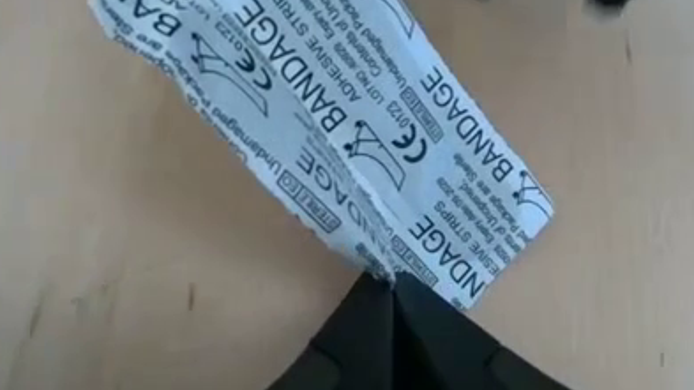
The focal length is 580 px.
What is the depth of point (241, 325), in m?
0.103
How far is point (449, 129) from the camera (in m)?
0.111
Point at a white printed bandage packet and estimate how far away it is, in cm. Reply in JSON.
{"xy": [256, 4], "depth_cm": 9.2}
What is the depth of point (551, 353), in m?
0.121
